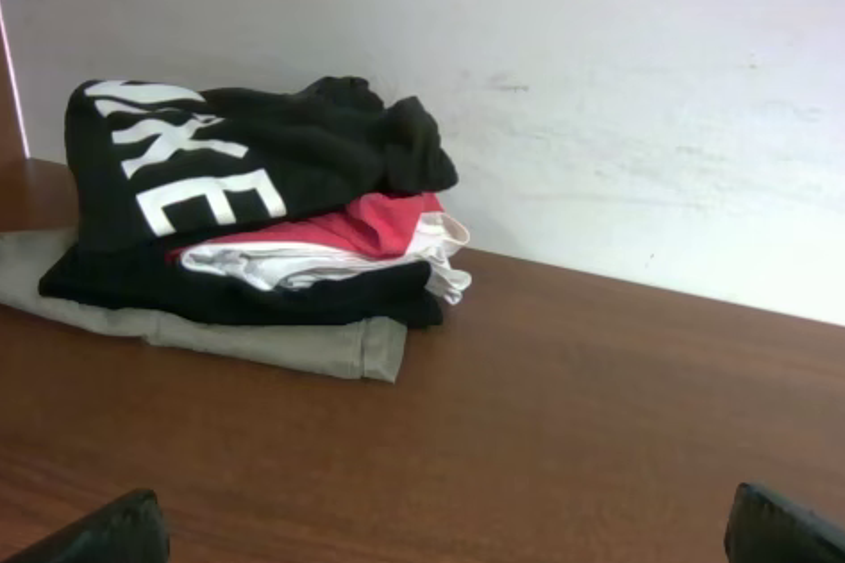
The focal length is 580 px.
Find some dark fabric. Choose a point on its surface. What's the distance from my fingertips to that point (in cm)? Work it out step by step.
Where the fingertips would meet: at (445, 517), depth ≈ 9.5 cm
Dark fabric: at (131, 277), depth ≈ 38.3 cm
Forward = object depth - fingertip depth = 38.3 - 9.5 = 28.8 cm
Right of the fingertips ≈ -21.2 cm
Down from the fingertips ≈ -5.7 cm
Straight-line distance = √(forward² + right² + down²) = √(28.8² + (-21.2)² + (-5.7)²) = 36.2 cm
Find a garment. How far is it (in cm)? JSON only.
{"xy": [388, 231], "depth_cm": 41.3}
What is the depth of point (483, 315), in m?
0.513
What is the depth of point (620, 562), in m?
0.306
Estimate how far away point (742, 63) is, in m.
0.516
